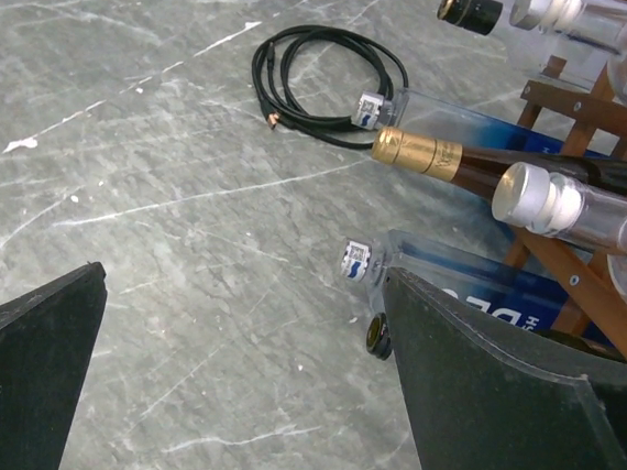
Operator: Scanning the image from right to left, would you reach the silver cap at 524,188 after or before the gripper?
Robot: before
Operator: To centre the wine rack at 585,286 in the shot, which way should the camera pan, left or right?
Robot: right
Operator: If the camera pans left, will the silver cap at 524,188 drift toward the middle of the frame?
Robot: no
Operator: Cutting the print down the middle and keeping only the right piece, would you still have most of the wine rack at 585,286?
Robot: yes
